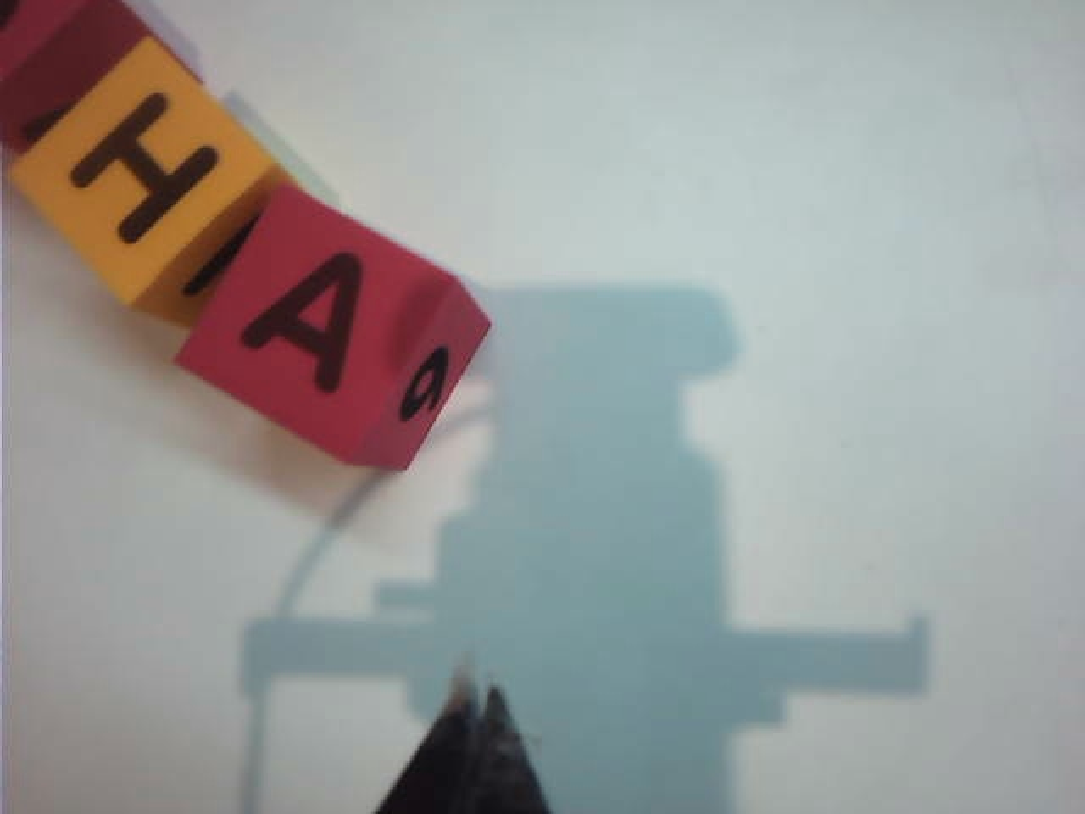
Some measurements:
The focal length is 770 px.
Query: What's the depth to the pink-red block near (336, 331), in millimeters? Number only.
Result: 181
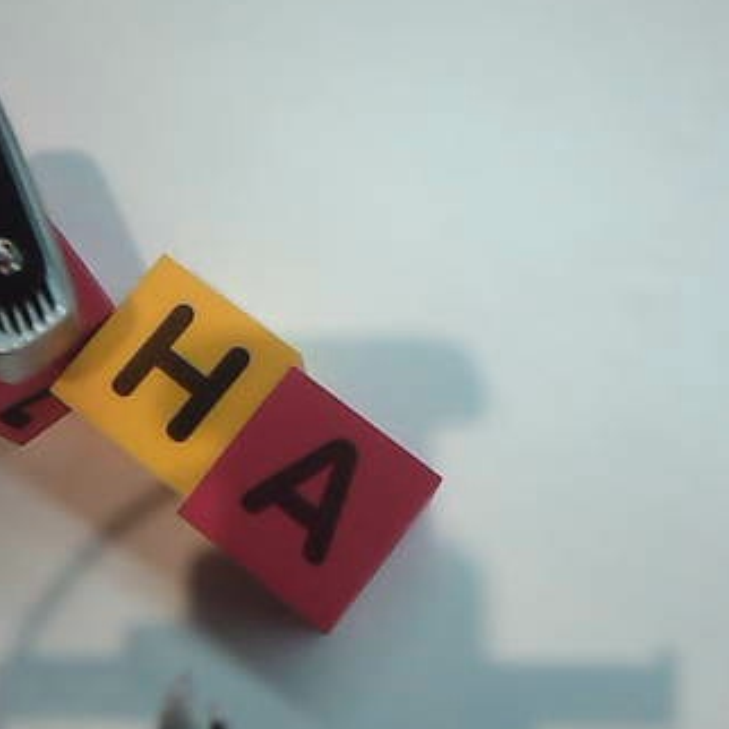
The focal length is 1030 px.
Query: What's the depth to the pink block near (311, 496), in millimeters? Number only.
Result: 270
